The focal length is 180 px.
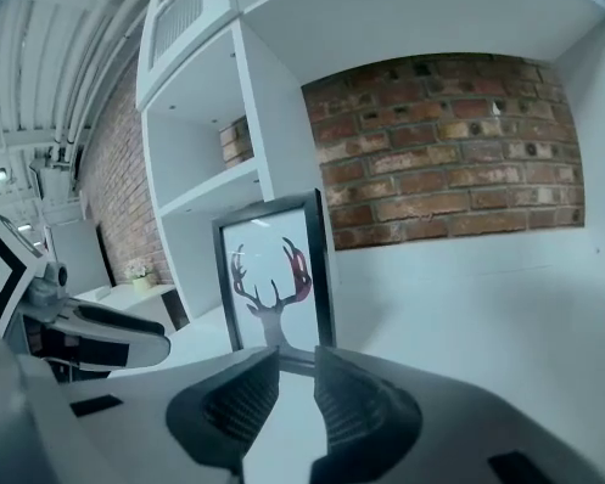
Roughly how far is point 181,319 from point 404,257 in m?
1.167

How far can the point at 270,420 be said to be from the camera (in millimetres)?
129

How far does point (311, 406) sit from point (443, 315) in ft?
0.748

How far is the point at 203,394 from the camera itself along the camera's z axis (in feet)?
0.146

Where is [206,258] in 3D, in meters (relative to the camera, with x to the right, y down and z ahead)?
(-0.227, 0.036, 0.403)

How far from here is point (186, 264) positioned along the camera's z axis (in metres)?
0.353

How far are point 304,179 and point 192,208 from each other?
0.737ft

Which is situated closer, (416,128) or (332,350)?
(332,350)

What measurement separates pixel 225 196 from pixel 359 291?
32.3cm

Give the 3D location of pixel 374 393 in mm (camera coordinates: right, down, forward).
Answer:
(31, 63, 60)

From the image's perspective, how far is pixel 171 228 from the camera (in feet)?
1.080

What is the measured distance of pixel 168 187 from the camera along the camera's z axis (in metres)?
0.333

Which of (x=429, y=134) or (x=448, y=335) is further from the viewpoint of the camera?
(x=429, y=134)

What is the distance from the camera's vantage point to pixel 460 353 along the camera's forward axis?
0.495 ft

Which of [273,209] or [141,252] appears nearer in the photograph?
[273,209]

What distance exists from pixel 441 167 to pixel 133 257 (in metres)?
1.747

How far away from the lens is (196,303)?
358mm

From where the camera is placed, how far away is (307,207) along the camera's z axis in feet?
0.582

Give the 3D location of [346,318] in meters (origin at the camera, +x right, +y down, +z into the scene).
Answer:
(0.073, 0.126, 0.286)

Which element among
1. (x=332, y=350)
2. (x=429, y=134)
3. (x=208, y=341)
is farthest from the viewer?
(x=429, y=134)

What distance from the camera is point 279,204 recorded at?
190mm

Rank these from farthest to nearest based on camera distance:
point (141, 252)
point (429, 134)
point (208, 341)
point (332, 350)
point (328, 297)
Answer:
point (141, 252), point (429, 134), point (208, 341), point (328, 297), point (332, 350)

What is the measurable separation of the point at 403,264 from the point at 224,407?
0.411 meters
